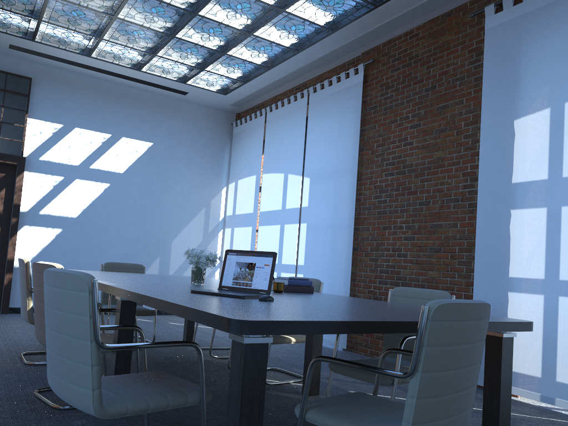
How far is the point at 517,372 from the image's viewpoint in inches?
171

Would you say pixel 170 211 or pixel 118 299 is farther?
pixel 170 211

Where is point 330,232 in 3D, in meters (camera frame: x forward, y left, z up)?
(6.75, -0.64, 0.01)

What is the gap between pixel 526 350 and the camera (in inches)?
169

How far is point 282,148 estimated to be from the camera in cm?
806

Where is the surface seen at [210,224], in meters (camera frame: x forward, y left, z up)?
(9.46, 1.41, 0.16)

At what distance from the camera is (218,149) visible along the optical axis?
31.4ft

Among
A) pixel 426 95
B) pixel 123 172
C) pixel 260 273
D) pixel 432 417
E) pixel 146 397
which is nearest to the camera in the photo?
pixel 432 417

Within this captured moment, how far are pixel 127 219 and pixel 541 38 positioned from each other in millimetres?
6733

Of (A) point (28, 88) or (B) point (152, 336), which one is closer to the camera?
(B) point (152, 336)

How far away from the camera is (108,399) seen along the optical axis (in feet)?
6.68

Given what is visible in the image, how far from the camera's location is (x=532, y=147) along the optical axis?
4.43 metres

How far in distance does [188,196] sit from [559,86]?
6.51 meters

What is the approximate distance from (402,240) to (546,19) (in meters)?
2.60

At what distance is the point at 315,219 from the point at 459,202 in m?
2.39

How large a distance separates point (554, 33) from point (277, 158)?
4.58 meters

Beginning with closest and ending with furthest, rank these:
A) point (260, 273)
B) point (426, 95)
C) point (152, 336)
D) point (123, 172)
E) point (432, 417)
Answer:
point (432, 417) → point (260, 273) → point (426, 95) → point (152, 336) → point (123, 172)

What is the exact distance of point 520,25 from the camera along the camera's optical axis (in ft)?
15.3

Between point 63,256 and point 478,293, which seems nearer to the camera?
point 478,293

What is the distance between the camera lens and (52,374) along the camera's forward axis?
7.11 ft

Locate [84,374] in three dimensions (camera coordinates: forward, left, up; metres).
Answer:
(1.94, 0.79, -0.56)

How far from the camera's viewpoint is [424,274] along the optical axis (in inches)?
213

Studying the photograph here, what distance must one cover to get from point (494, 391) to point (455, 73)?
12.6ft
